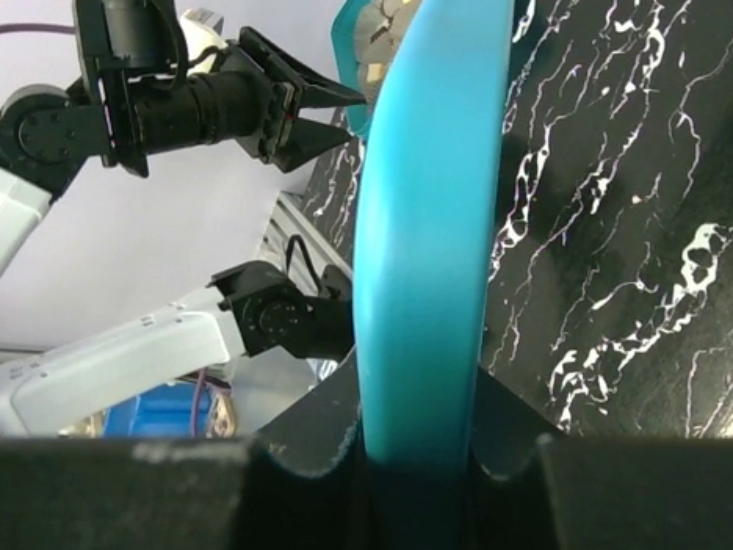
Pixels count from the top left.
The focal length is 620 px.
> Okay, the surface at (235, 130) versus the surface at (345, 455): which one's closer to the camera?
surface at (345, 455)
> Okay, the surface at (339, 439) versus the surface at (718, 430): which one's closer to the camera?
surface at (339, 439)
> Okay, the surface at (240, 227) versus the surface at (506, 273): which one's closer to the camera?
surface at (506, 273)
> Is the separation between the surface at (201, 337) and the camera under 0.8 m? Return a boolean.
True
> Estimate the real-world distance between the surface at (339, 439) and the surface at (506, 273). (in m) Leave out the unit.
0.425
